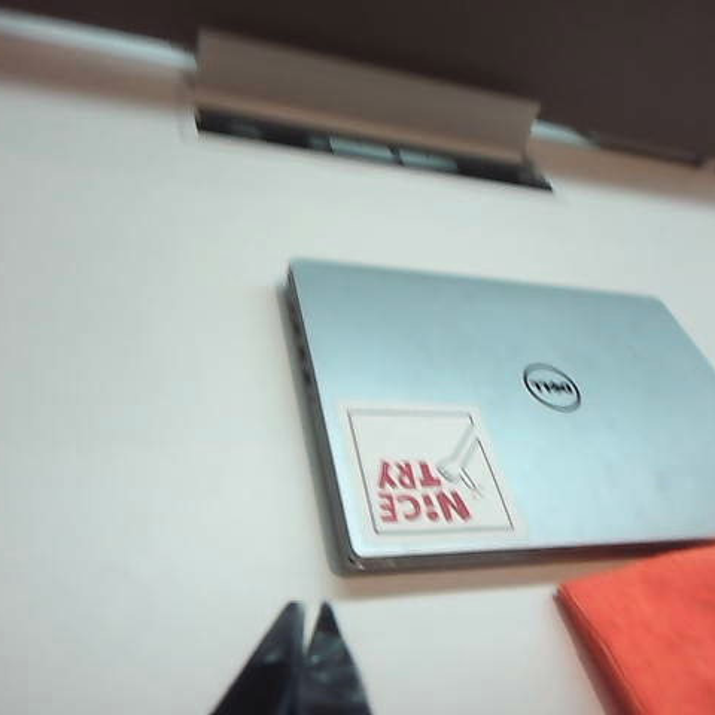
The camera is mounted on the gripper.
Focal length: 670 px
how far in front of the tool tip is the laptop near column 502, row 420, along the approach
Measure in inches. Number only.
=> 11.0
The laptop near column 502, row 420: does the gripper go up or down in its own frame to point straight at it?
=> down
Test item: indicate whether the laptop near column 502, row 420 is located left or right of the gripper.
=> right
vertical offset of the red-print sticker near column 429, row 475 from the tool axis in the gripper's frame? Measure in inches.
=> 6.0 down
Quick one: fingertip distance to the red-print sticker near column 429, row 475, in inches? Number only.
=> 10.7
